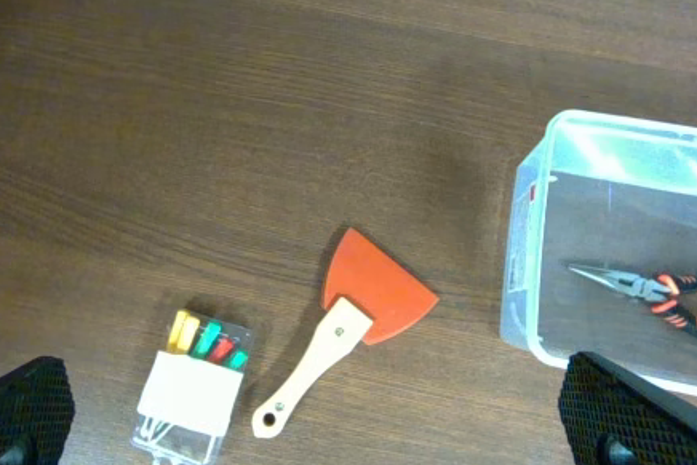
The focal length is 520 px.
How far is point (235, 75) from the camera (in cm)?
50.3
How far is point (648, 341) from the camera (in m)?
0.436
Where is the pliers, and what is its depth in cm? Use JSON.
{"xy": [661, 288], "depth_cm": 44.0}
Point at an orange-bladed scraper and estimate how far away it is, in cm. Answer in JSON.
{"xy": [376, 299], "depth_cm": 43.9}
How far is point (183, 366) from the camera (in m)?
0.410
